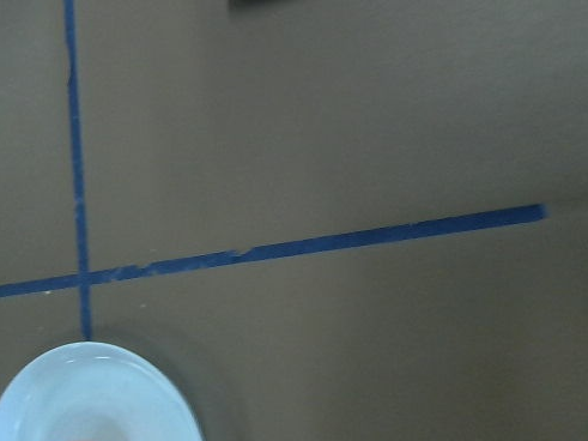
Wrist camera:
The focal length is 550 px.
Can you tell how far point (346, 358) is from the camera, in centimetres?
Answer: Its depth is about 35.7 centimetres.
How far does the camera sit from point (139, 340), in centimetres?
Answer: The depth is 40.1 centimetres.
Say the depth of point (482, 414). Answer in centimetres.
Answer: About 33.2 centimetres.
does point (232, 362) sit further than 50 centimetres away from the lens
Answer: no
